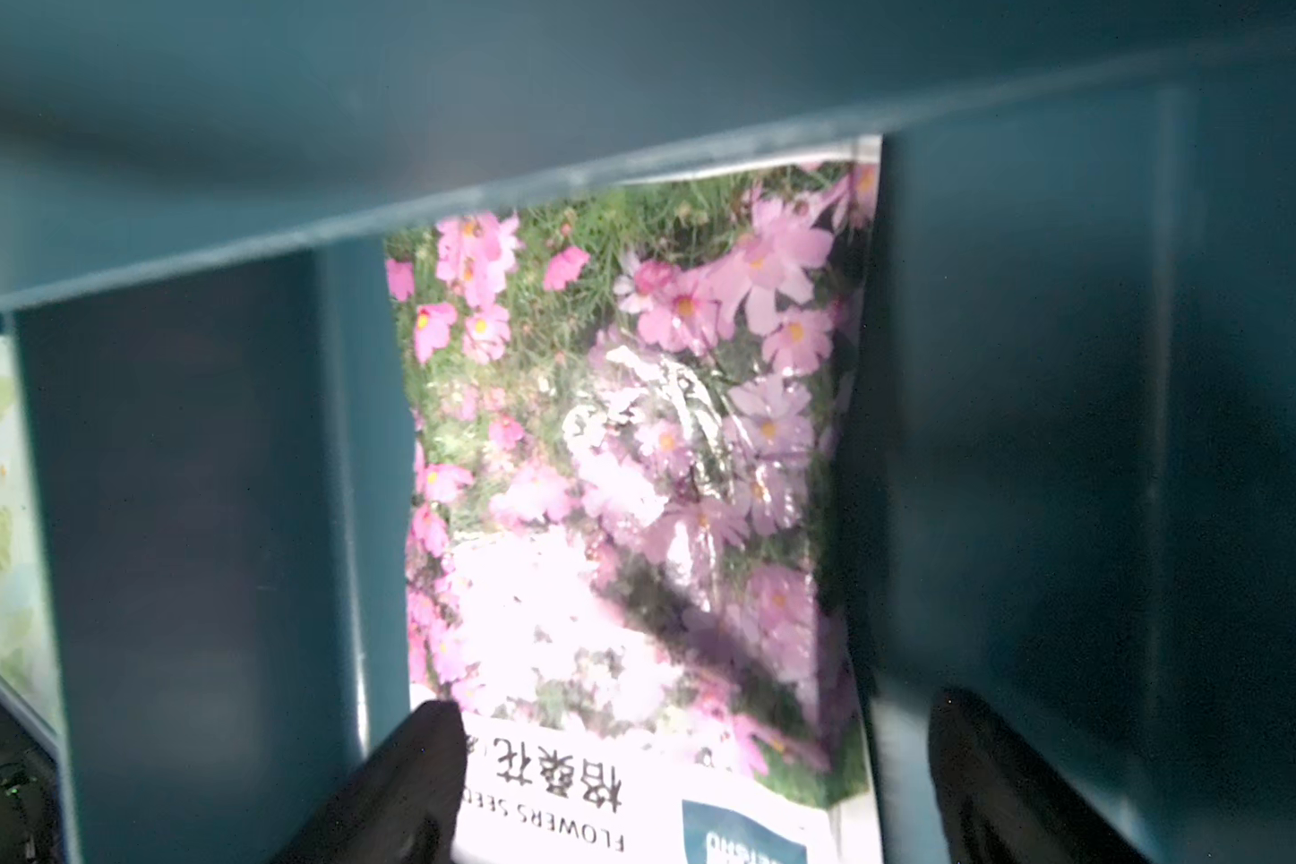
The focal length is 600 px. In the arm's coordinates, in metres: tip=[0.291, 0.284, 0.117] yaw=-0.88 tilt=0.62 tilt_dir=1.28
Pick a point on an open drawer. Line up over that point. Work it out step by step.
Open drawer: at (184, 514)
Where the gripper would land: (714, 676)
Offset right in the picture ≈ -0.102 m
Offset up in the picture ≈ 0.024 m
Picture right, in the arm's axes = (cos(yaw), sin(yaw)) = (cos(-0.88), sin(-0.88)) = (0.637, -0.771)
Picture up, in the arm's axes = (-sin(yaw), cos(yaw)) = (0.771, 0.637)
Move = offset right * picture right + offset up * picture up = -0.102 * (0.637, -0.771) + 0.024 * (0.771, 0.637) = (-0.046, 0.094) m
Target = tip + move = (0.291, 0.284) + (-0.046, 0.094) = (0.245, 0.378) m
Length of the move = sqrt((-0.046)^2 + 0.094^2) = 0.105 m
Lined up before the move (within 0.02 m)? 0.105 >= 0.02, so no
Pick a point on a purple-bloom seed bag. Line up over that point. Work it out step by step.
Purple-bloom seed bag: at (630, 469)
Where the gripper would land: (714, 676)
Offset right in the picture ≈ -0.015 m
Offset up in the picture ≈ 0.035 m
Picture right, in the arm's axes = (cos(yaw), sin(yaw)) = (cos(-0.88), sin(-0.88)) = (0.637, -0.771)
Picture up, in the arm's axes = (-sin(yaw), cos(yaw)) = (0.771, 0.637)
Move = offset right * picture right + offset up * picture up = -0.015 * (0.637, -0.771) + 0.035 * (0.771, 0.637) = (0.017, 0.034) m
Target = tip + move = (0.291, 0.284) + (0.017, 0.034) = (0.308, 0.318) m
Length of the move = sqrt(0.017^2 + 0.034^2) = 0.038 m
Lined up before the move (within 0.02 m)? 0.038 >= 0.02, so no
